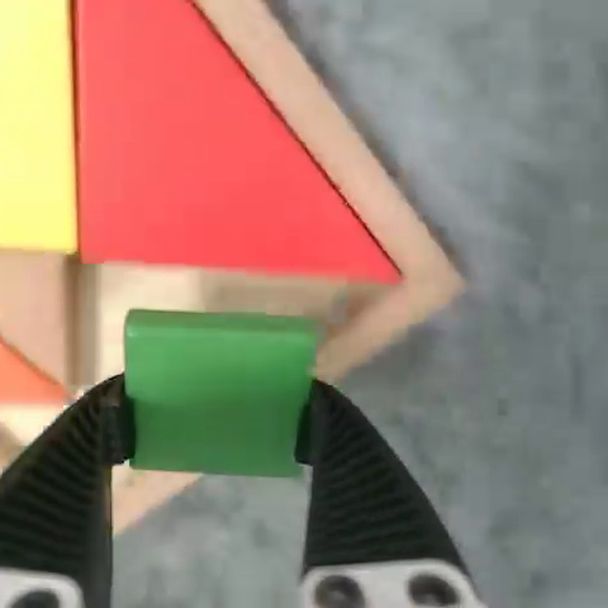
Q1. Suppose a toy car drives from the red triangle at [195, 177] straight to the photo's left side. Does it have to cross the middle of the photo?
A1. no

Q2. Viewing this photo on a small screen that starts at the top and scrolls down, which of the green square or the red triangle comes into view last?
A2. the green square

